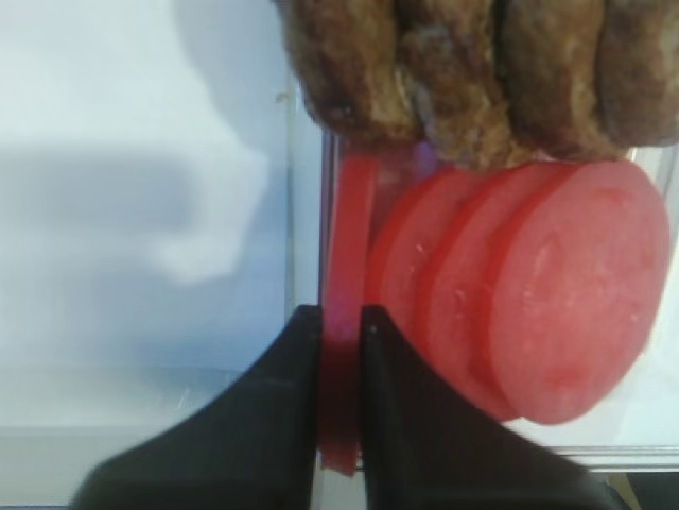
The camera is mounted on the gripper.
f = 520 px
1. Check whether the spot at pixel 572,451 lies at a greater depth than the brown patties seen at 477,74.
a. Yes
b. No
a.
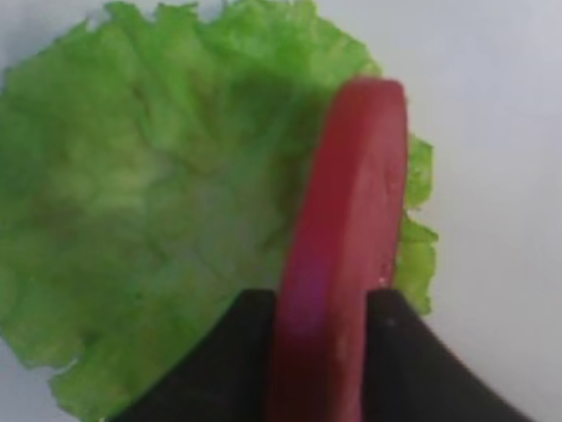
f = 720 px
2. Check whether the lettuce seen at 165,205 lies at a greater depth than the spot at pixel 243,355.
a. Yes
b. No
a.
